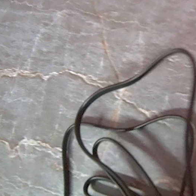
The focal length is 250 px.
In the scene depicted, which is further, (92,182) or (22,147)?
(22,147)

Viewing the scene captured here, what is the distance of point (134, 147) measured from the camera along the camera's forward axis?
0.125m

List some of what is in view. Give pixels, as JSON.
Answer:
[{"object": "tangled black cord", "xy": [191, 84]}]

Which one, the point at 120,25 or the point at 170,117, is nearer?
the point at 170,117

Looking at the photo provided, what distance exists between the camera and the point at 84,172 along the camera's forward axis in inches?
5.38

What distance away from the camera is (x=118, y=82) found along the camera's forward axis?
0.136 m

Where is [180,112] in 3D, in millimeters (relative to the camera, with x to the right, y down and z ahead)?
(40, 7, 116)

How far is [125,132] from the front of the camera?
12.9 cm

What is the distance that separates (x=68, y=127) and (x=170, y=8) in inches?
3.25

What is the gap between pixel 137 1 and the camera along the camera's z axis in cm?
13.9

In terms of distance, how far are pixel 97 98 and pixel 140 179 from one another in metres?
0.046

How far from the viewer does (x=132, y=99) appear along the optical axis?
0.130 metres

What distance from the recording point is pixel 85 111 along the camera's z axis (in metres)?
0.143

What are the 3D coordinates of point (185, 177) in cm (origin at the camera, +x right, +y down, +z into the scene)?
(4.0, 3.4, 10.9)

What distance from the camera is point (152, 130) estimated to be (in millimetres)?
122

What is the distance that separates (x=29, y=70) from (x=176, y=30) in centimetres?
9.3

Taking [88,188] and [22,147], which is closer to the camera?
[88,188]

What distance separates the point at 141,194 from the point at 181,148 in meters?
0.028
